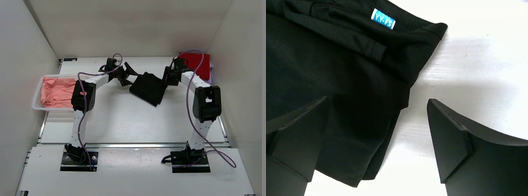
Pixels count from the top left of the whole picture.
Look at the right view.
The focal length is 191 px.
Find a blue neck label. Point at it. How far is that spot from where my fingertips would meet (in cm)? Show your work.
Where the fingertips would meet: pixel (377, 103), depth ≈ 14.9 cm
Blue neck label: pixel (383, 21), depth ≈ 19.0 cm
Forward = object depth − fingertip depth = 19.0 − 14.9 = 4.1 cm
Right of the fingertips ≈ 0.4 cm
Down from the fingertips ≈ -7.8 cm
Straight-line distance = √(forward² + right² + down²) = √(4.1² + 0.4² + (-7.8)²) = 8.8 cm
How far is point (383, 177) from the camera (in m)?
0.25
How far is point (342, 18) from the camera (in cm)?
19.8
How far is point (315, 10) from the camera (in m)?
0.20
